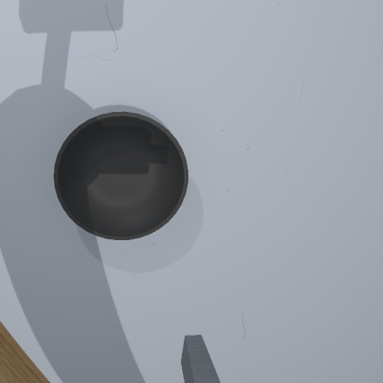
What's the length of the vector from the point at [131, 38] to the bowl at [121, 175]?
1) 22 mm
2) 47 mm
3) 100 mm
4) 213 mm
3) 100 mm
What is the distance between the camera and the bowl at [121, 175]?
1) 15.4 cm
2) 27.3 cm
2) 27.3 cm
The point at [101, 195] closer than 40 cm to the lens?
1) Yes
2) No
1) Yes
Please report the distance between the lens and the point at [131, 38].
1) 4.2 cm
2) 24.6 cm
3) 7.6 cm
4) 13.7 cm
2) 24.6 cm
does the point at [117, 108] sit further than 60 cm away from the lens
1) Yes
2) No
2) No
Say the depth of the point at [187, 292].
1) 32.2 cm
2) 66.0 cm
1) 32.2 cm
